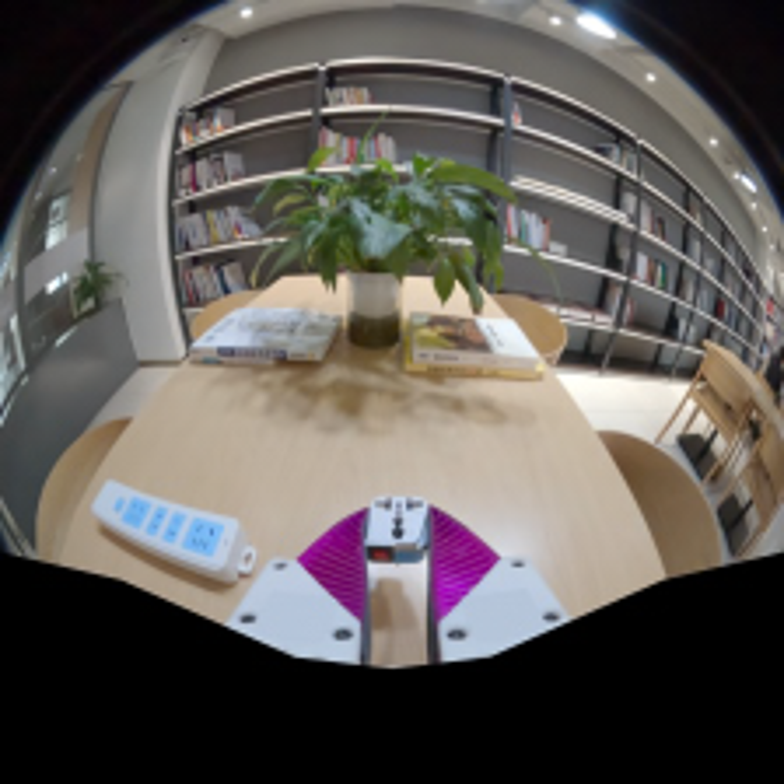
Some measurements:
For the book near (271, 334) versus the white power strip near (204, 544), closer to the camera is the white power strip.
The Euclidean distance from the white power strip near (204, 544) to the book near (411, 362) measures 0.364 meters.
